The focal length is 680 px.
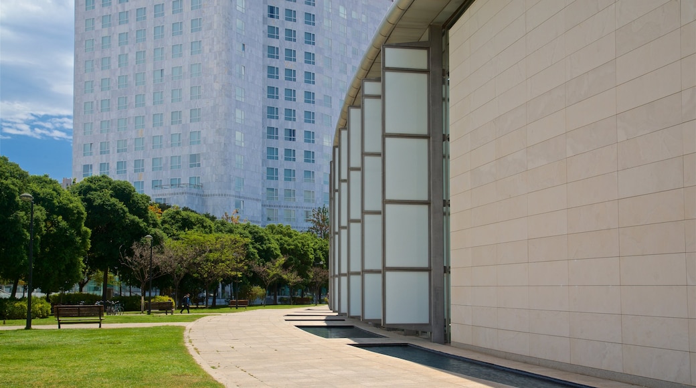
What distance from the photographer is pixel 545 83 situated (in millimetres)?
15359

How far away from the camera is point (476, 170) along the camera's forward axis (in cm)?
1895

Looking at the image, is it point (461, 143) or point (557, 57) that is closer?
point (557, 57)

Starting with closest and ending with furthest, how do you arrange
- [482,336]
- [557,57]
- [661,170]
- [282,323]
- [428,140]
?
[661,170] → [557,57] → [482,336] → [428,140] → [282,323]

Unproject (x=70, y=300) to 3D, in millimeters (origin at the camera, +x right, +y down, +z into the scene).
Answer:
(-19635, 7555, 48344)

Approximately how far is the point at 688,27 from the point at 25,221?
35.8m

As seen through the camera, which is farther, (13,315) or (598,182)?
(13,315)

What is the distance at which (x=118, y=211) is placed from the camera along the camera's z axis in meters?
55.6

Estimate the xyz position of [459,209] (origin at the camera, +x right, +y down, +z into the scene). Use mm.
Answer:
(3296, 445, 20203)

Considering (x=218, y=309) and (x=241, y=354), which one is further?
(x=218, y=309)

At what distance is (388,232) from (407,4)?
23.9ft

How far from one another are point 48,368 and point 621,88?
1219cm

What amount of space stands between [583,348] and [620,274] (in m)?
1.93

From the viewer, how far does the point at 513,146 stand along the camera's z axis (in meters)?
16.8

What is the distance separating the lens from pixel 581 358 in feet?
44.4

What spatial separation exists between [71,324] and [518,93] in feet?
68.2

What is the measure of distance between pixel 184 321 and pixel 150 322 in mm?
1870

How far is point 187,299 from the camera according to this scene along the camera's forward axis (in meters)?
45.5

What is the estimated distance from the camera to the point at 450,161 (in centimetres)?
2098

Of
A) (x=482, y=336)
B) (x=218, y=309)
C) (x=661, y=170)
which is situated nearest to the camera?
(x=661, y=170)

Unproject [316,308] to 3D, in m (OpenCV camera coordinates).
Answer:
(-2.80, 10.05, 60.16)

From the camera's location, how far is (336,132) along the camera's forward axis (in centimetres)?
4356

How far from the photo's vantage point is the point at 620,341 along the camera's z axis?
12367 millimetres
